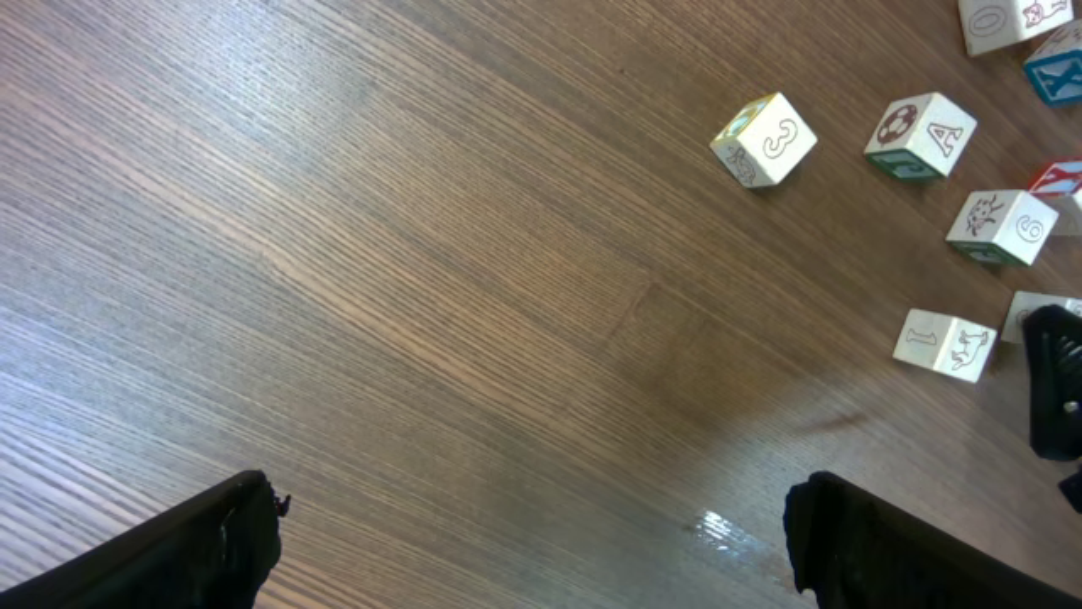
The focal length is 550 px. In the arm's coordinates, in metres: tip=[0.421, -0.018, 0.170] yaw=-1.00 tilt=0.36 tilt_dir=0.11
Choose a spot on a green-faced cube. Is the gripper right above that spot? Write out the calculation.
Green-faced cube: pixel (925, 127)
Where the gripper would land: (480, 325)
Offset right in the image ~ 0.216 m
Offset up in the image ~ 0.099 m
Image right, in the arm's axes = (cos(yaw), sin(yaw)) = (cos(-1.00), sin(-1.00)) = (0.540, -0.841)
Image up, in the arm's axes = (-sin(yaw), cos(yaw)) = (0.841, 0.540)
Move = offset right * image right + offset up * image up = 0.216 * (0.540, -0.841) + 0.099 * (0.841, 0.540) = (0.200, -0.128) m
New position = tip + move = (0.421, -0.018) + (0.200, -0.128) = (0.621, -0.146) m
Length of the move = sqrt(0.200**2 + (-0.128)**2) = 0.237 m
Lined up (within 0.02 m)? 0.237 >= 0.02, so no
